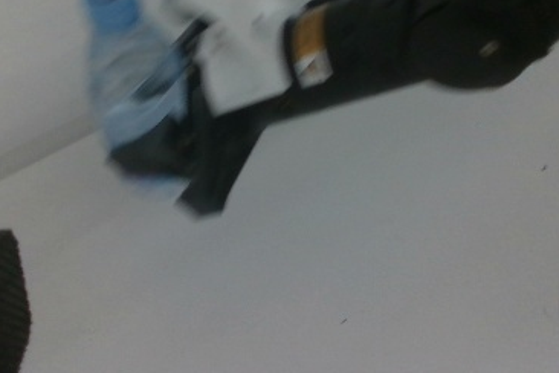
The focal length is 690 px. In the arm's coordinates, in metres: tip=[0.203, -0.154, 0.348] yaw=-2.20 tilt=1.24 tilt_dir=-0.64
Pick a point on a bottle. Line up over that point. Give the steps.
Bottle: pixel (135, 60)
Where the gripper would land: below the picture
Offset right in the picture ≈ -0.083 m
Offset up in the picture ≈ 0.279 m
Picture right, in the arm's axes = (cos(yaw), sin(yaw)) = (cos(-2.20), sin(-2.20)) = (-0.589, -0.808)
Picture up, in the arm's axes = (-sin(yaw), cos(yaw)) = (0.808, -0.589)
Move = offset right * picture right + offset up * picture up = -0.083 * (-0.589, -0.808) + 0.279 * (0.808, -0.589) = (0.274, -0.097) m
Target = tip + move = (0.203, -0.154) + (0.274, -0.097) = (0.477, -0.251) m
Distance to move = sqrt(0.274^2 + (-0.097)^2) = 0.291 m
Lined up before moving (within 0.02 m)? 0.291 >= 0.02, so no
